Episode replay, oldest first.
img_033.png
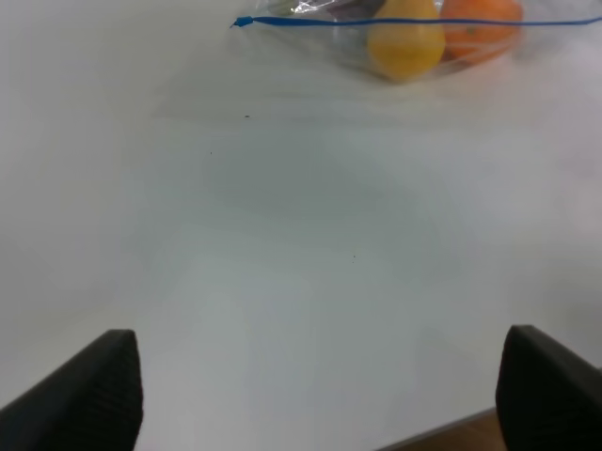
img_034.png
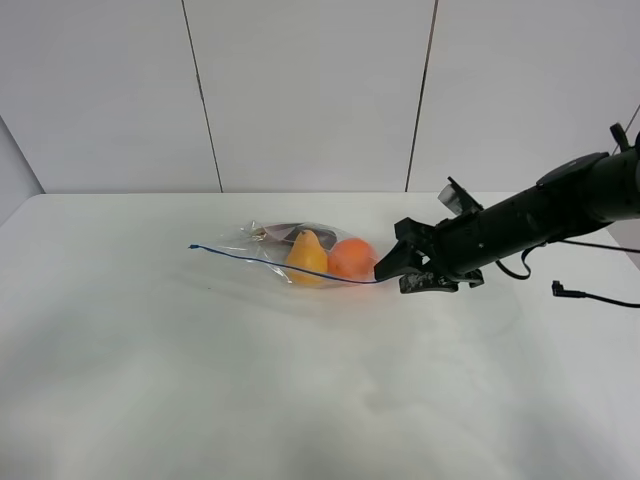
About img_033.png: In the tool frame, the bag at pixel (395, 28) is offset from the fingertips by 72 mm to the right, 43 mm up and 392 mm forward.
